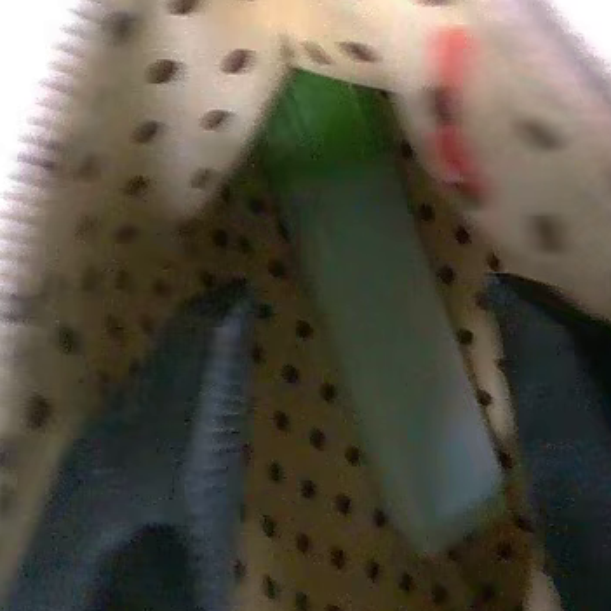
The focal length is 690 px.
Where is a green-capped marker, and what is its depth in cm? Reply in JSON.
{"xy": [326, 147], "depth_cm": 11.8}
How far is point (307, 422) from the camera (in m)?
0.12
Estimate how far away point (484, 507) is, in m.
0.12
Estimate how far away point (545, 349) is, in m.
0.07
